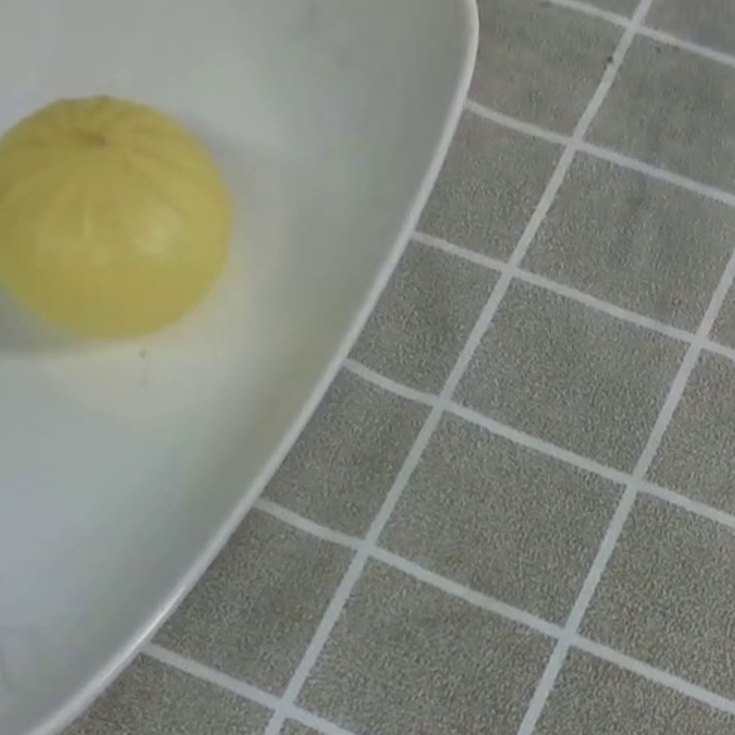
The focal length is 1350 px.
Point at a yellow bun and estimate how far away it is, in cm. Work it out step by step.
Location: (99, 184)
Edge pixels: (14, 127), (193, 306)
Size in pixels = √((193 - 14)² + (306 - 127)²) = 253 px
Real size ≈ 5.3 cm
Distance = focal length · real size / size in pixels = 1350 · 5.3 / 253 = 28.3 cm
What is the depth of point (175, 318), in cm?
30.6
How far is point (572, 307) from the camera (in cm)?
32.4
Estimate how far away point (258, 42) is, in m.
0.345
